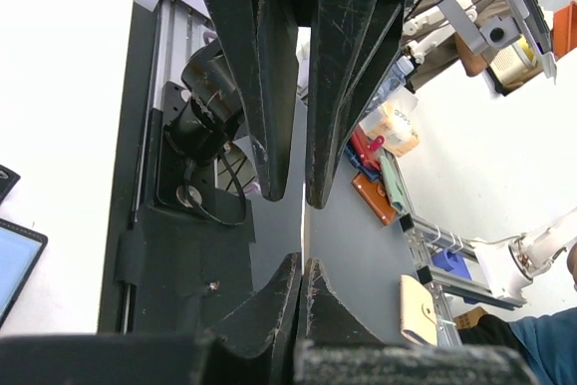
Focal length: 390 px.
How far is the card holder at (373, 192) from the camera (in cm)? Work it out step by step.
True size ≈ 10.5 cm
Edges: (359, 174), (393, 217)
Apparent size = √((393 - 359)² + (217 - 174)²) = 55 px
Depth = focal length × true size / apparent size = 390 × 10.5 / 55 = 74.5 cm
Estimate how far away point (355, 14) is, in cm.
10.8
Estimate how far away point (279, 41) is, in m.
0.132
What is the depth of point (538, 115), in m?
2.247
